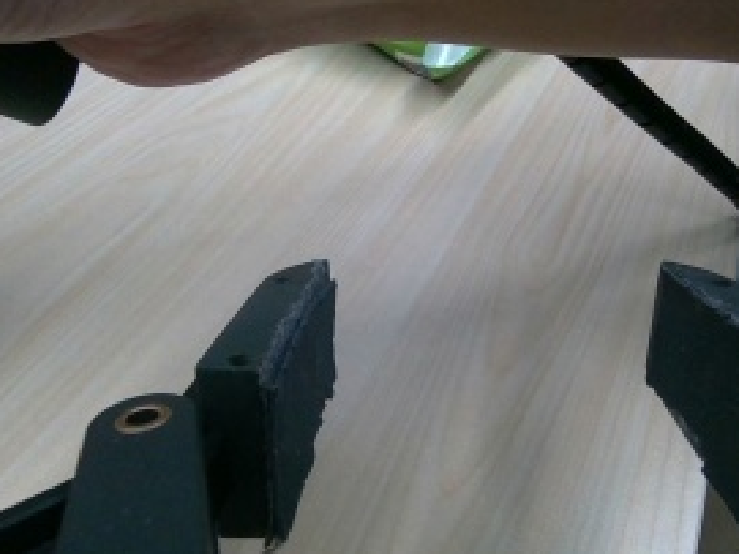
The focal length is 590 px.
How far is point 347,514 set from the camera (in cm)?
16.6

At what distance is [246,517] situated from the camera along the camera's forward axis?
0.251 ft

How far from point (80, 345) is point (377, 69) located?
0.20 metres

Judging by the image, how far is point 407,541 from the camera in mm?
159

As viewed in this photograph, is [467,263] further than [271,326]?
Yes

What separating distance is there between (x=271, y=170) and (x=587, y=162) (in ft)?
0.47

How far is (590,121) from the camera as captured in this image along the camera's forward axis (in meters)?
0.28

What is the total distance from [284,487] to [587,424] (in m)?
0.13

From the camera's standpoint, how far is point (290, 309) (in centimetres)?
8.8

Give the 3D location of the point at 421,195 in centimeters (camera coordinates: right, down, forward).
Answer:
(2.3, -3.5, 25.1)

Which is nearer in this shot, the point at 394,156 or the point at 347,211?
the point at 347,211

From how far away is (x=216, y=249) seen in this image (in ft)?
0.78

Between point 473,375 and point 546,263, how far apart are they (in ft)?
0.19

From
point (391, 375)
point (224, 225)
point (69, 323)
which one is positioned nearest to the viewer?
point (391, 375)

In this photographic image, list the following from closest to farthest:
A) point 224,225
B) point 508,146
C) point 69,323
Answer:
point 69,323
point 224,225
point 508,146

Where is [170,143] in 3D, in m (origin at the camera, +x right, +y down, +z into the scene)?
(-0.092, -0.063, 0.287)

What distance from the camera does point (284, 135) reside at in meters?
0.29

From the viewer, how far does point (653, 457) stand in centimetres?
16.6

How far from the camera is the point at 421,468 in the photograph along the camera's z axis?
0.17m

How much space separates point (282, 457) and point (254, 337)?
0.02 meters

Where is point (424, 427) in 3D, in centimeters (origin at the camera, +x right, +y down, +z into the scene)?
(1.7, 4.6, 18.0)

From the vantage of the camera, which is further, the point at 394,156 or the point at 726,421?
the point at 394,156

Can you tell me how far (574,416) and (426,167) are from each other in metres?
0.13
